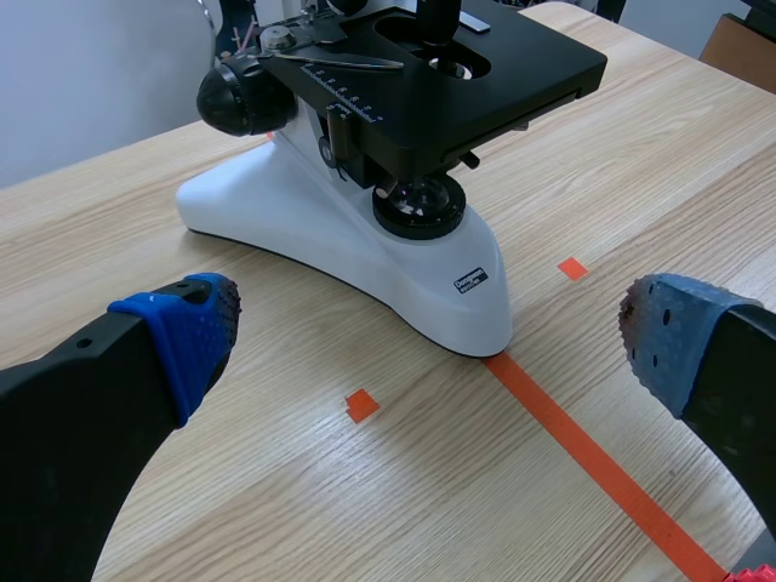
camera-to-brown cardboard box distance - 37.7 inches
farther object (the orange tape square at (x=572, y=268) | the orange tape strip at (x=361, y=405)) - The orange tape square
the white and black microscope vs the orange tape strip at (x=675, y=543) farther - The orange tape strip
